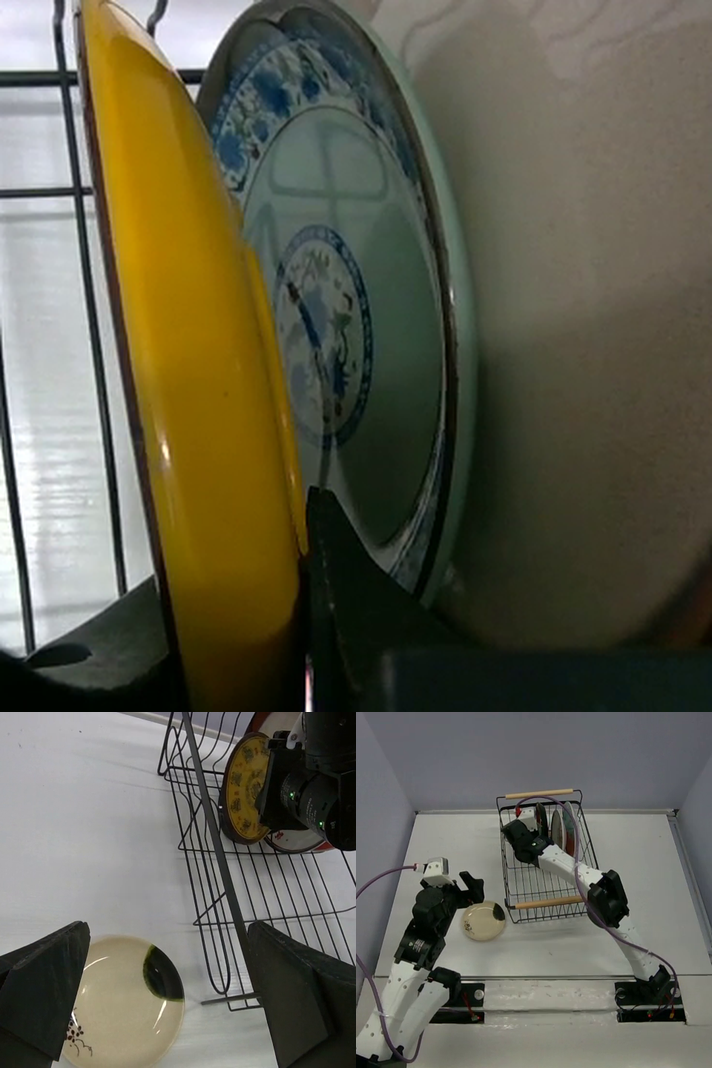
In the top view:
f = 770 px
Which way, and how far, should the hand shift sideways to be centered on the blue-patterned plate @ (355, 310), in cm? 1.5 centimeters to the right
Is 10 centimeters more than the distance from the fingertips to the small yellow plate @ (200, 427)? yep
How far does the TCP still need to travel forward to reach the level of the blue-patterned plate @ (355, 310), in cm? approx. 3.8 centimeters
